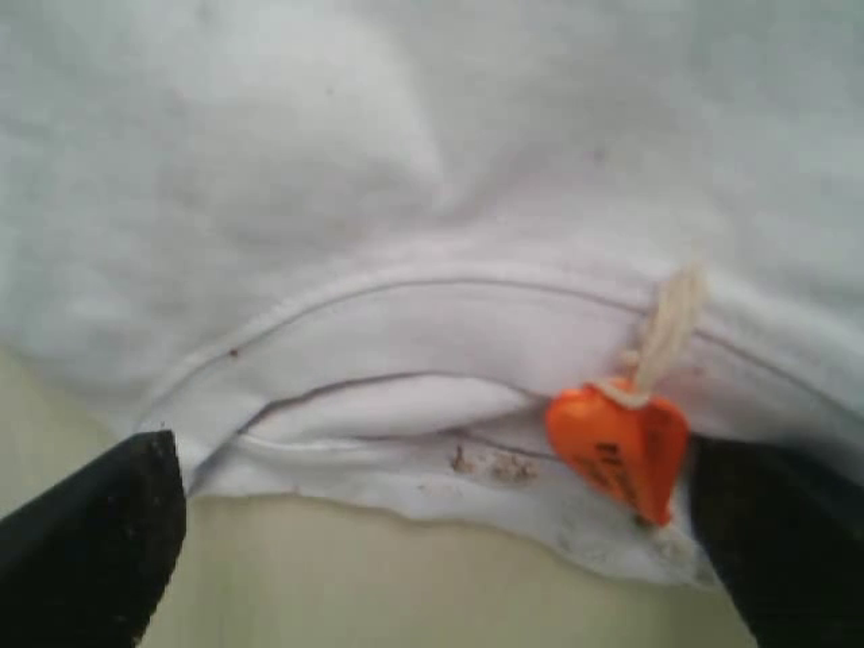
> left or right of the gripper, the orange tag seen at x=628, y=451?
Right, no doubt.
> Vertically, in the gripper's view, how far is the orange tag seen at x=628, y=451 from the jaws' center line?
Go 0.6 in up.
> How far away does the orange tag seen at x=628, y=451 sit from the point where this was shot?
3.9 in.
